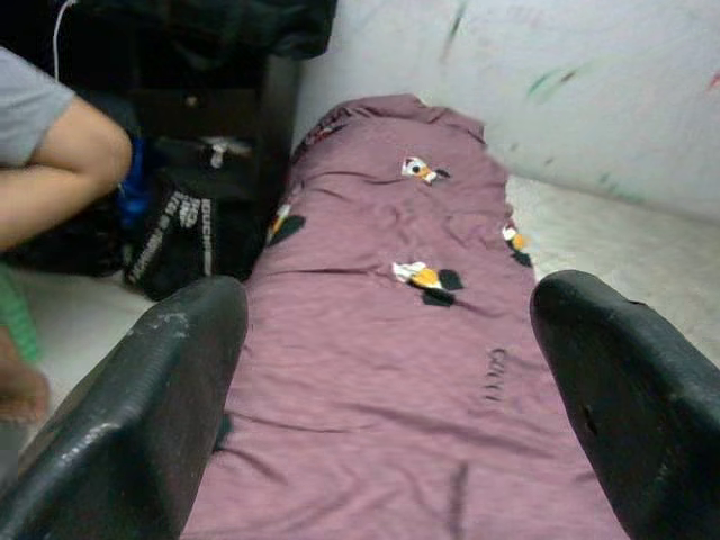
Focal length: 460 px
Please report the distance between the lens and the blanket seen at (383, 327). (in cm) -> roughly 66.1 cm
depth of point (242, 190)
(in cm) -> roughly 111.4 cm
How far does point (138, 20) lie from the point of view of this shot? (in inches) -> roughly 36.1 in
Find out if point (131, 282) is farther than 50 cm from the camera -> yes
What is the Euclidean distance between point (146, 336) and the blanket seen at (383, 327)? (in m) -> roughly 0.601 m
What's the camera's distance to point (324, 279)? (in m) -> roughly 0.735 m
